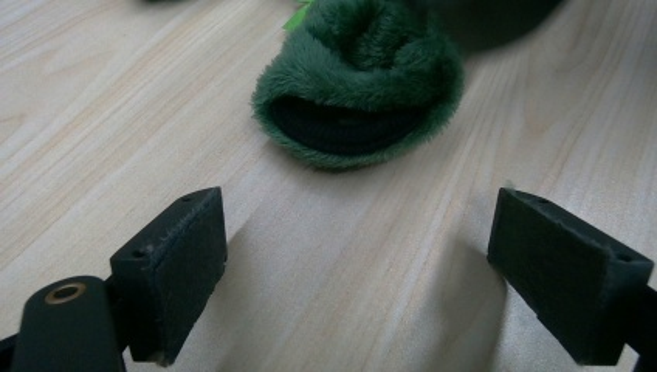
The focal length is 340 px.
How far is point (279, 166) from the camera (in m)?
0.12
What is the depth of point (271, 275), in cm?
10.1
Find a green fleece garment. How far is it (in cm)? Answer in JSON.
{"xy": [357, 96], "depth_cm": 10.1}
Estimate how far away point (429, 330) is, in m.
0.09
